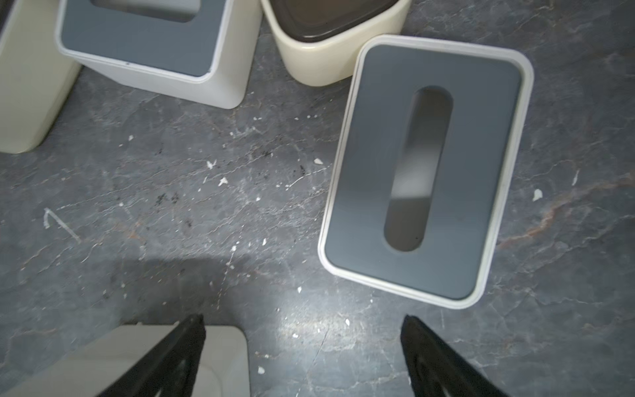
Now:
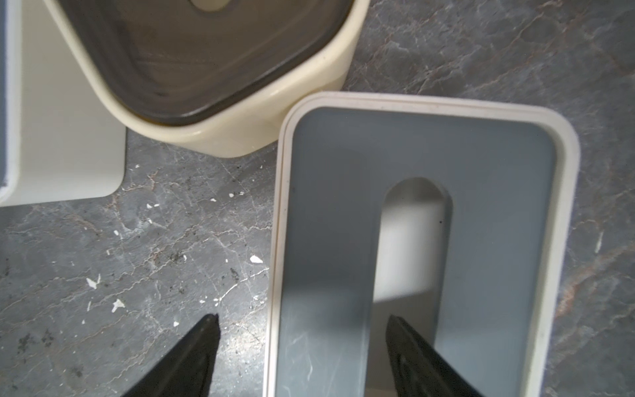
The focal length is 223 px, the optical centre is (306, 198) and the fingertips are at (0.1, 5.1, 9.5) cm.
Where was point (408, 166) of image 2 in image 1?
[428, 79]
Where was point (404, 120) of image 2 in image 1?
[429, 54]
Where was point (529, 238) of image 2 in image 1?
[500, 128]
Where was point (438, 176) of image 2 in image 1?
[446, 84]
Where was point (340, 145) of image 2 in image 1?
[390, 65]
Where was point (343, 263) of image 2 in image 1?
[384, 134]
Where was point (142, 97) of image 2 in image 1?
[288, 22]
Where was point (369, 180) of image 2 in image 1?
[405, 85]
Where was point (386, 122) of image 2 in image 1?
[418, 54]
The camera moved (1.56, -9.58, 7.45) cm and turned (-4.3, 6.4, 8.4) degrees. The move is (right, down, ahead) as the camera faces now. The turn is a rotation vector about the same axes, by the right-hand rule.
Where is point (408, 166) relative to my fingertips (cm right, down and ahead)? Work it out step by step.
Same point in image 1: (428, 79)
Lens distortion: small, but non-square pixels can throw off triangulation
Depth: about 9.8 cm
Right of the camera = (x - centre x) * depth / focal length = (408 - 306) * 9.8 / 223 = 4.5 cm
Down from the camera = (y - centre y) * depth / focal length = (166 - 198) * 9.8 / 223 = -1.4 cm
Offset = (right, down, depth) - fingertips = (4.5, -1.4, 9.8) - (0.1, 5.1, 9.5) = (4.4, -6.5, 0.3) cm
Would the fingertips close on that exact spot? no
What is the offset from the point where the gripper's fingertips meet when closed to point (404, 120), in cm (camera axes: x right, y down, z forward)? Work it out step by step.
Same point in image 1: (429, 54)
Lens distortion: small, but non-square pixels can throw off triangulation
Depth: about 9.6 cm
Right of the camera: about 4.3 cm
Down from the camera: about -3.2 cm
Offset = (right, down, depth) - fingertips = (4.3, -3.2, 9.6) - (0.1, 5.1, 9.5) = (4.2, -8.3, 0.1) cm
Would the fingertips close on that exact spot? no
